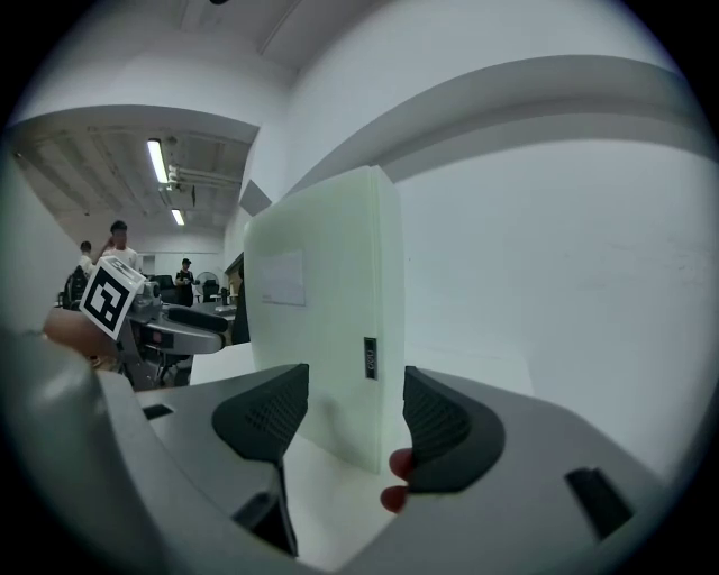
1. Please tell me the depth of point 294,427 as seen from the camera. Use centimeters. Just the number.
7.6
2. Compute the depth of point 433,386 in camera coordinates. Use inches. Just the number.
2.5
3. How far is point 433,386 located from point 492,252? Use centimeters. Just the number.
45.8
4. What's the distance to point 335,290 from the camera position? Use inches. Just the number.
5.7
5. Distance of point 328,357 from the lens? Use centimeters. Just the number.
15.5
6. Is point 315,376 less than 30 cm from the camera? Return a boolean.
True
